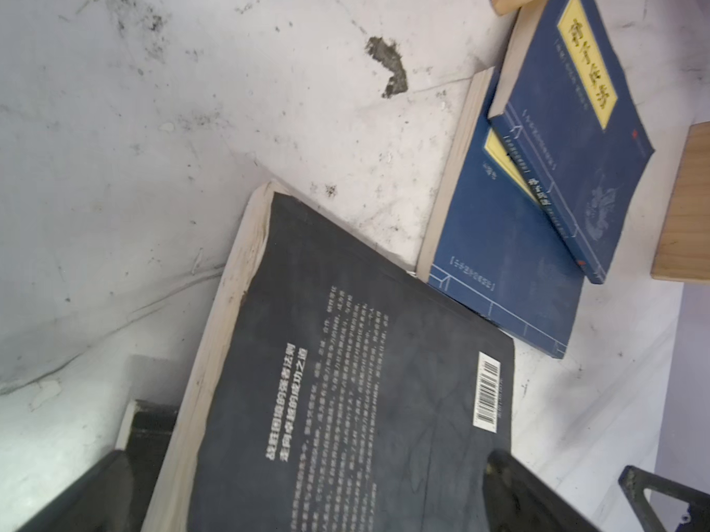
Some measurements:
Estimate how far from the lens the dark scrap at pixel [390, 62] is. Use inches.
The camera is 7.6 inches from the dark scrap at pixel [390, 62].
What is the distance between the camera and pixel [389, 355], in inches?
6.9 inches.
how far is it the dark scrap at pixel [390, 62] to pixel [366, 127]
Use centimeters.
3.7 centimeters or so.
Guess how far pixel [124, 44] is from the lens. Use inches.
Maybe 4.5 inches.
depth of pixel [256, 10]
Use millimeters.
Roughly 144 millimeters.
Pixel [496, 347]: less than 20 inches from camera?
Yep.
